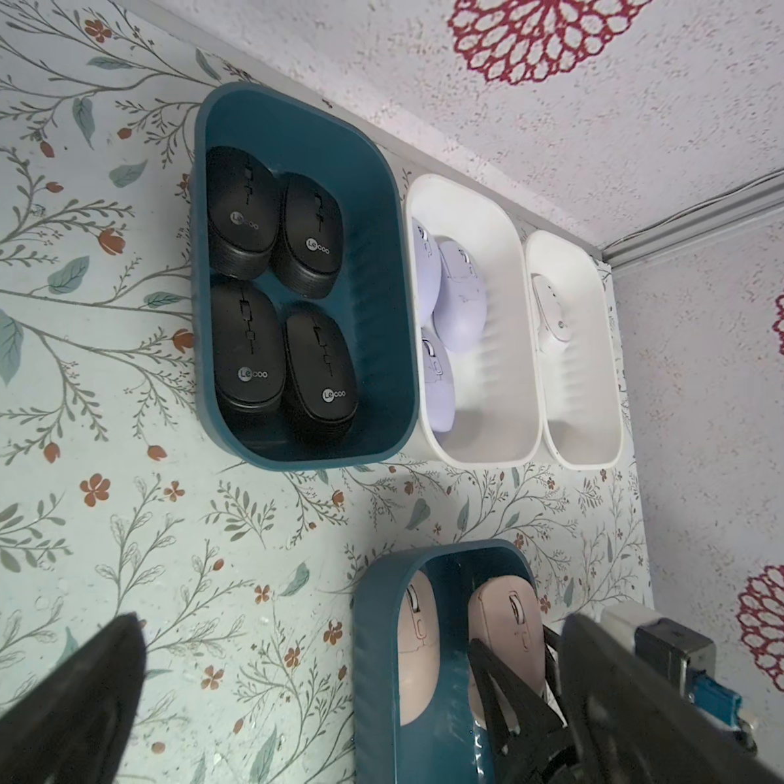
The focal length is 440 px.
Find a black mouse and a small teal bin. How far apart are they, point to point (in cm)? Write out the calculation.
Black mouse: pixel (242, 186), depth ~ 32.4 cm
Small teal bin: pixel (251, 118), depth ~ 31.4 cm
Gap across the image ~ 4.3 cm
Depth gap = 32.4 - 31.4 = 1.0 cm
Straight-line distance = sqrt(gap across the image**2 + depth gap**2) = sqrt(4.3**2 + 1.0**2) = 4.4 cm
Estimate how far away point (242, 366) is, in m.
0.297
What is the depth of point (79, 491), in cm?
25.9
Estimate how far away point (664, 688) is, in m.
0.073
